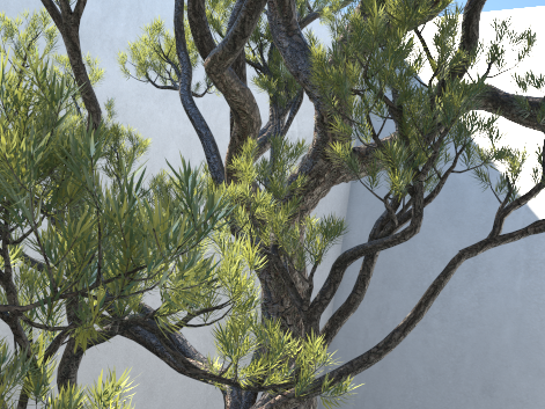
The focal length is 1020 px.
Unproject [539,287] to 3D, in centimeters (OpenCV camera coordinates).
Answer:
(142, 45, 556)

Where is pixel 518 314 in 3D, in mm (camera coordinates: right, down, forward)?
(1328, 598, 5631)

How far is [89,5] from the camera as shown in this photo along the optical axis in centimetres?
528

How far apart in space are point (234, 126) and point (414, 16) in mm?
465

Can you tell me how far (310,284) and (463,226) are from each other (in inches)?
168

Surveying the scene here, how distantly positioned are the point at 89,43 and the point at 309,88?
3.28 metres

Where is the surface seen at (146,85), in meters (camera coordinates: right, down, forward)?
(-0.68, -0.64, 5.55)

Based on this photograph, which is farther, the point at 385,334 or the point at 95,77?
the point at 385,334

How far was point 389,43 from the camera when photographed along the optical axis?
1.70 m

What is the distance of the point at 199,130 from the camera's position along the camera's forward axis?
2.59 metres

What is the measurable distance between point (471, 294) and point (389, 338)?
164 inches

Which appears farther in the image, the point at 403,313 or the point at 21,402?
the point at 403,313

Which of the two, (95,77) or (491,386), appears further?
(491,386)

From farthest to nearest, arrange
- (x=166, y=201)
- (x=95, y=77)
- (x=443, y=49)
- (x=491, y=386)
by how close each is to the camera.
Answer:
(x=491, y=386), (x=95, y=77), (x=443, y=49), (x=166, y=201)

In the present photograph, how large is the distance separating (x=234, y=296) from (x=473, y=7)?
103 cm

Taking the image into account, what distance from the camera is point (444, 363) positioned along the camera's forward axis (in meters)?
5.94

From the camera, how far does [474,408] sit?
5.75 metres

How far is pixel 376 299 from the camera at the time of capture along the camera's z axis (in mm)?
6371

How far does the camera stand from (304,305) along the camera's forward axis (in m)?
1.84

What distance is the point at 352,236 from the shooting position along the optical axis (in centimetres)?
659

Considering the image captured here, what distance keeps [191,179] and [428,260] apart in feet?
18.1

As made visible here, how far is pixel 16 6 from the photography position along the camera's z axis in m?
5.00

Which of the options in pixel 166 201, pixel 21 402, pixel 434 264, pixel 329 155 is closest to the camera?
pixel 166 201
